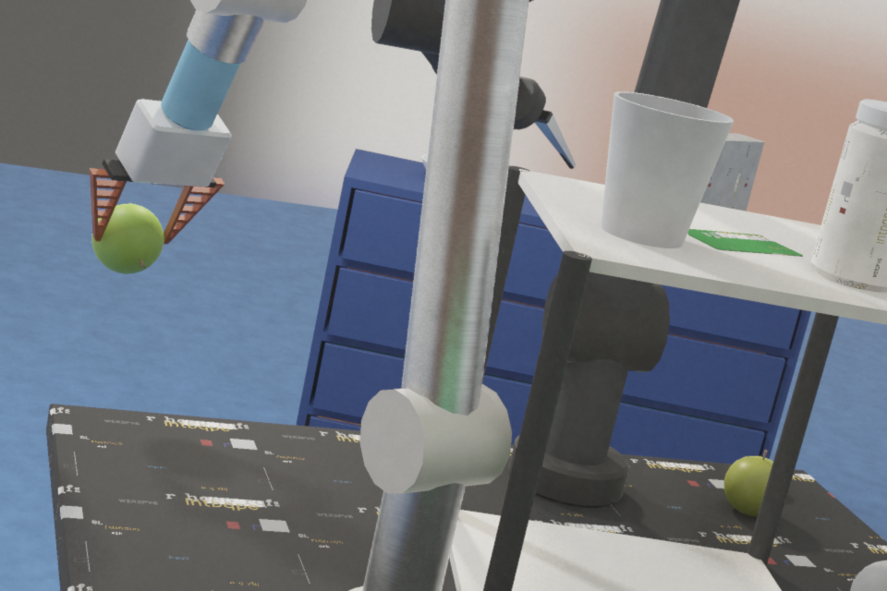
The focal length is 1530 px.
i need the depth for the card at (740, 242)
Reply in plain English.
It's about 1.2 m away.

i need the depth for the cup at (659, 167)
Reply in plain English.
It's about 1.1 m away.

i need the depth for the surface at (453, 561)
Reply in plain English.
It's about 1.3 m away.

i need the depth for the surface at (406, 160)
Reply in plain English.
It's about 3.1 m away.

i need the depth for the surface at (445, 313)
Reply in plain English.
It's about 1.0 m away.

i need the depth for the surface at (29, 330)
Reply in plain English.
It's about 4.0 m away.

